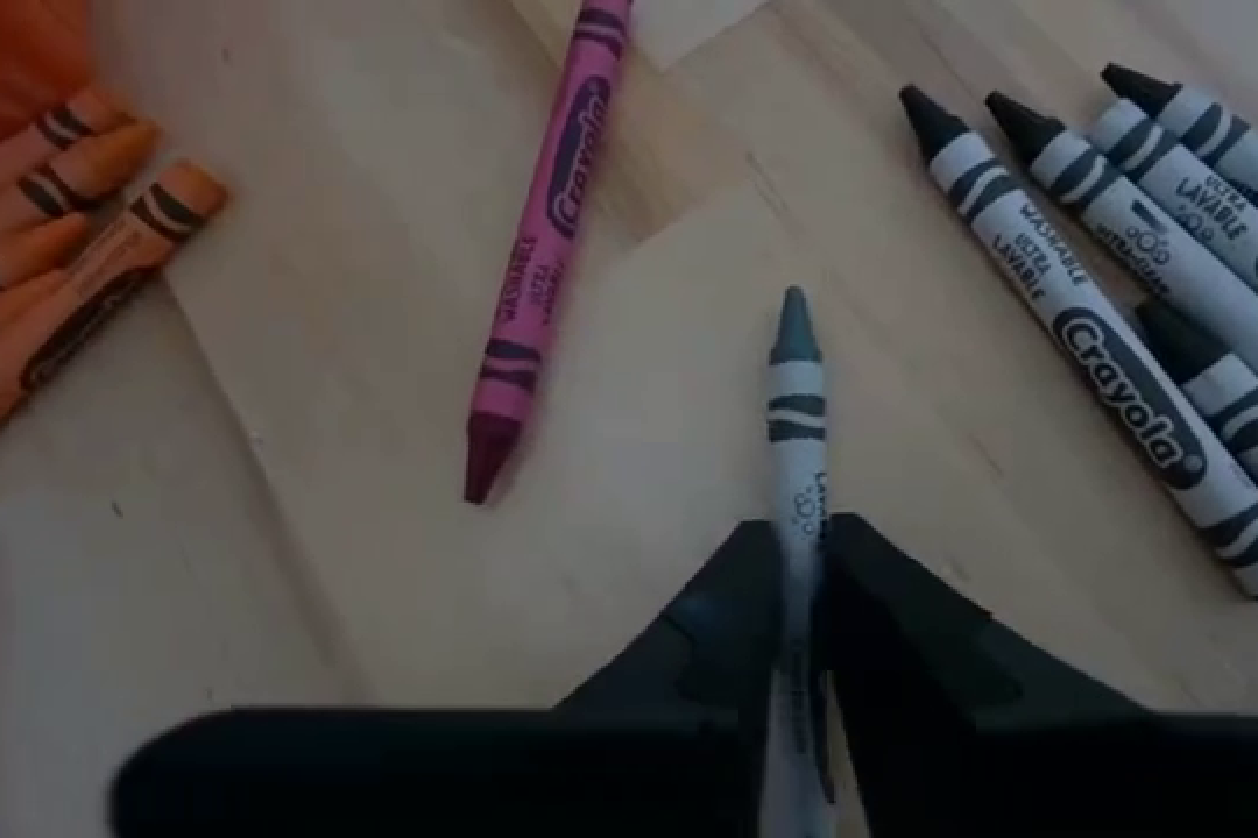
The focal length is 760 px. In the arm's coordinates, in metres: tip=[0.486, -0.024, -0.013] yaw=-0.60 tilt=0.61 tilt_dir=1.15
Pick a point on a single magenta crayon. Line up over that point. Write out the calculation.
Single magenta crayon: at (543, 245)
Spot straight below the gripper: (795, 552)
Offset right in the image ≈ -0.037 m
Offset up in the image ≈ 0.047 m
Image right, in the arm's axes = (cos(yaw), sin(yaw)) = (cos(-0.60), sin(-0.60)) = (0.825, -0.565)
Image up, in the arm's axes = (-sin(yaw), cos(yaw)) = (0.565, 0.825)
Move = offset right × image right + offset up × image up = -0.037 × (0.825, -0.565) + 0.047 × (0.565, 0.825) = (-0.004, 0.060) m
Goal = tip + move = (0.486, -0.024) + (-0.004, 0.060) = (0.482, 0.036) m
Length of the move = √((-0.004)² + 0.060²) = 0.060 m
Lined up before moving (within 0.02 m)? 0.060 ≥ 0.02, so no
